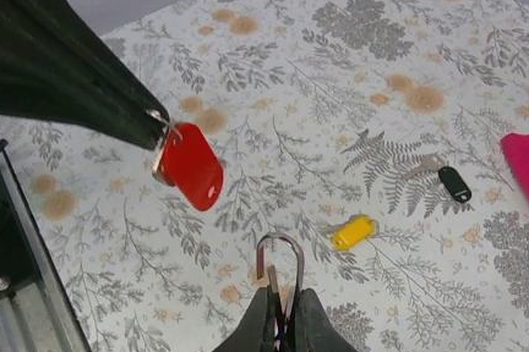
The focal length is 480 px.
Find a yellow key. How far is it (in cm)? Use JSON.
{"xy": [361, 226], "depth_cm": 49.8}
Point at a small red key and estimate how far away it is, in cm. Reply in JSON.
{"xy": [186, 165], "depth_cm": 17.2}
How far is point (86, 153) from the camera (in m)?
0.579
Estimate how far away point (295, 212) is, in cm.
51.8
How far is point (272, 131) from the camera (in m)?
0.576
